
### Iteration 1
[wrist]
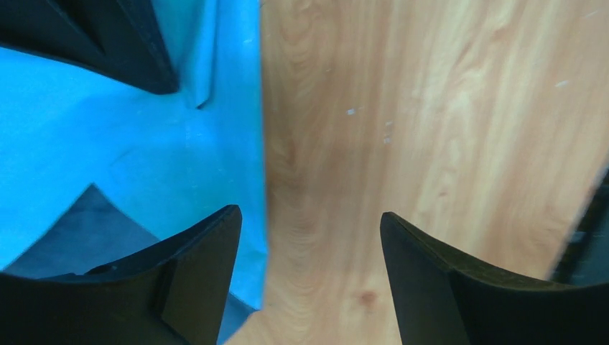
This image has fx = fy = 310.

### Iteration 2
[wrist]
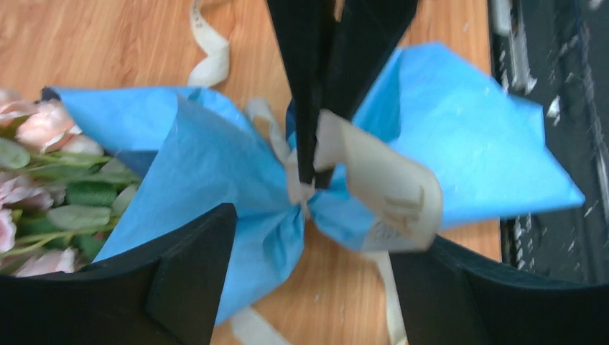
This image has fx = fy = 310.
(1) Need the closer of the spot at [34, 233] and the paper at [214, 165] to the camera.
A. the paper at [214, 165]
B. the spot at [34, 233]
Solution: A. the paper at [214, 165]
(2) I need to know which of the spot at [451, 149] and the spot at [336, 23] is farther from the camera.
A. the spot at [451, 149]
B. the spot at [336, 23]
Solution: A. the spot at [451, 149]
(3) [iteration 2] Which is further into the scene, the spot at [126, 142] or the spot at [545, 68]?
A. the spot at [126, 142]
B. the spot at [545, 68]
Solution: B. the spot at [545, 68]
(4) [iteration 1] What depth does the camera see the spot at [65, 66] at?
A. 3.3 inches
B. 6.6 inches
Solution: B. 6.6 inches
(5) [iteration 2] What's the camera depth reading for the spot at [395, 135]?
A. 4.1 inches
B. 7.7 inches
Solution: B. 7.7 inches
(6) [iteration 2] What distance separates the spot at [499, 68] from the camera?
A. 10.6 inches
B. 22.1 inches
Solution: A. 10.6 inches
